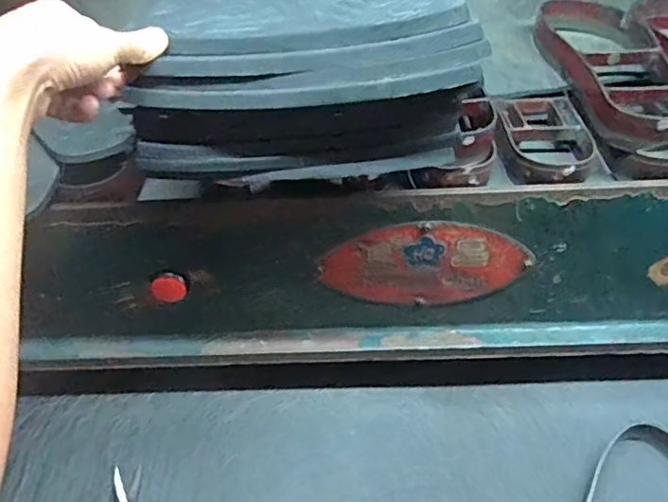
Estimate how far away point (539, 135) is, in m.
0.599
